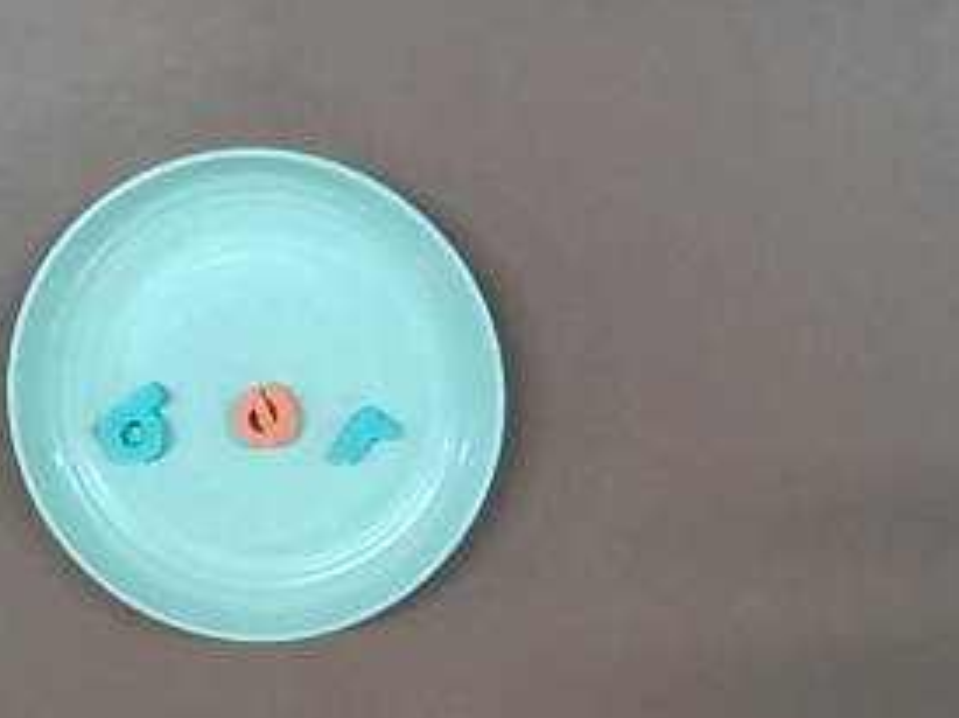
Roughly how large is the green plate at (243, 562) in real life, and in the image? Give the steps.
True span ≈ 20.0 cm
Opposite edges: (8, 395), (505, 395)
Span in the image = 505 - 8 = 497 px
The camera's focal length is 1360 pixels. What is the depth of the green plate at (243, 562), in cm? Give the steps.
Depth = focal length × true span / span in the image = 1360 × 20.0 / 497 = 54.7 cm
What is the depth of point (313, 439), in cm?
56.6
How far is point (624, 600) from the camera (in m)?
0.583
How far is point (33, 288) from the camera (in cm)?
53.1
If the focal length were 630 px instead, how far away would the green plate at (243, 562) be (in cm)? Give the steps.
Depth = focal length × true span / span in the image = 630 × 20.0 / 497 = 25.4 cm
